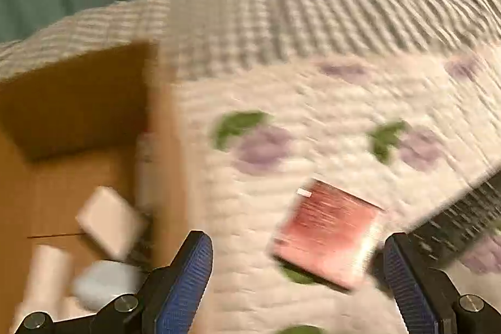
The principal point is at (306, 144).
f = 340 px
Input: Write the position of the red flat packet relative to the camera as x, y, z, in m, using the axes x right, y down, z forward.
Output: (0.023, 0.054, 0.226)
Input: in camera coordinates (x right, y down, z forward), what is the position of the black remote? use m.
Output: (0.137, 0.048, 0.230)
